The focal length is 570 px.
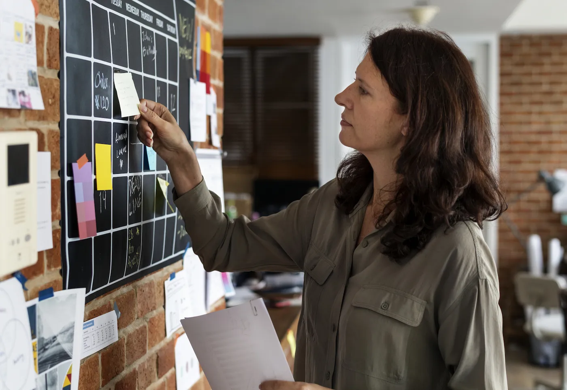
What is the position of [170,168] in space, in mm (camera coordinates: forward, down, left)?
(1302, -60, 258)

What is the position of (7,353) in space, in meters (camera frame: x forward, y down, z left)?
(0.83, 0.23, 0.40)

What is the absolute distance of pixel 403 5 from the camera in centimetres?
402

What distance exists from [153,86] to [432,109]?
63 centimetres

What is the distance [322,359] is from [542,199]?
181 inches

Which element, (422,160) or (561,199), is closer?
(422,160)

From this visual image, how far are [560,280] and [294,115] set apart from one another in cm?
264

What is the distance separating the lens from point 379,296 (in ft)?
3.94

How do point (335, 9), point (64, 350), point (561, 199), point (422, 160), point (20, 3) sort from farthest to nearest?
point (561, 199) → point (335, 9) → point (422, 160) → point (64, 350) → point (20, 3)

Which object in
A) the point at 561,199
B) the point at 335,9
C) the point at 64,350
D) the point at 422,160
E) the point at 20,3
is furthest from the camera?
the point at 561,199

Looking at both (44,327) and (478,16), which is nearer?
(44,327)

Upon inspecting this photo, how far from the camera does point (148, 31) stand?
1.28 m

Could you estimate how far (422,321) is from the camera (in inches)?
46.1

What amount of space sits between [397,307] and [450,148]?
1.16 ft

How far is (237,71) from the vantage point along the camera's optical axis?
17.3 ft

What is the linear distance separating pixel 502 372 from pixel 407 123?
0.55 metres

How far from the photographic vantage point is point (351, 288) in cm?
127

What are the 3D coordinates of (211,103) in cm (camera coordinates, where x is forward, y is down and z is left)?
(176, -28, 22)

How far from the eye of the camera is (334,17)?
4.37 metres

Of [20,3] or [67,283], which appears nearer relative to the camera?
[20,3]

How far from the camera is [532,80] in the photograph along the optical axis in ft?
17.2

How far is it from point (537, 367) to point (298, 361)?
4.21 metres

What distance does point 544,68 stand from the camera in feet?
17.2
